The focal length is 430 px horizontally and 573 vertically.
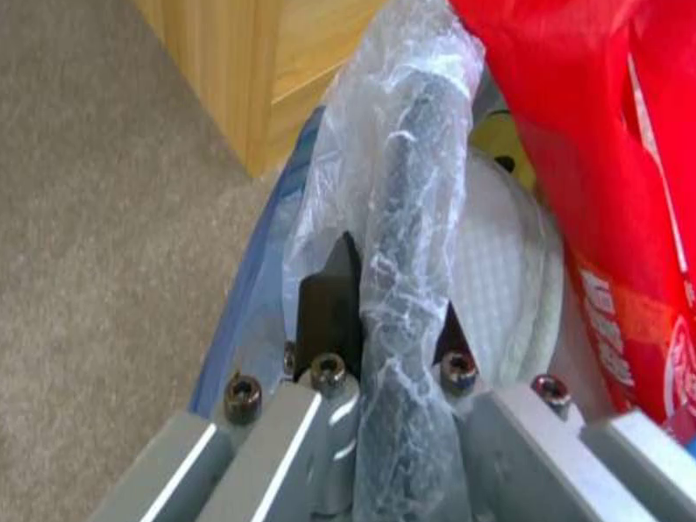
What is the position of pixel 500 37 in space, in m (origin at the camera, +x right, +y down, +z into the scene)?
(0.036, -0.040, 0.104)

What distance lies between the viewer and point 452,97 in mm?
98

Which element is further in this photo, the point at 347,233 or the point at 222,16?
the point at 222,16

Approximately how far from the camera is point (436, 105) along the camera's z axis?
97 mm

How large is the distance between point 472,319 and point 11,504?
0.398 metres

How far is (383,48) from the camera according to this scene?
11.2 centimetres

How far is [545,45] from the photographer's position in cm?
9.9

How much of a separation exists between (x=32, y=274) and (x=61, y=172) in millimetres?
98

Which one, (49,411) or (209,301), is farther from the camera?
(209,301)

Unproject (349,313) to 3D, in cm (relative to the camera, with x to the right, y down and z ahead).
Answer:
(0.0, 0.9, 10.0)

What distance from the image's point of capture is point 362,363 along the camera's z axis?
0.307ft

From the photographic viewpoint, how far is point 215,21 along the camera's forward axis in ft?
1.490

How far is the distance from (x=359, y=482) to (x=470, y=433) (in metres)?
0.024

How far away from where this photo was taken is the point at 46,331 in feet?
1.282

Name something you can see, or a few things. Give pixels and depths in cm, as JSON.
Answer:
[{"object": "red wrapper", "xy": [632, 172], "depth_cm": 10.8}, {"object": "white slipper", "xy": [507, 260], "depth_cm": 13.3}]

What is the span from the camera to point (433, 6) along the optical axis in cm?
10.7

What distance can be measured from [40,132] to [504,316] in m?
0.539

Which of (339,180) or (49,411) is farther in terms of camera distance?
(49,411)
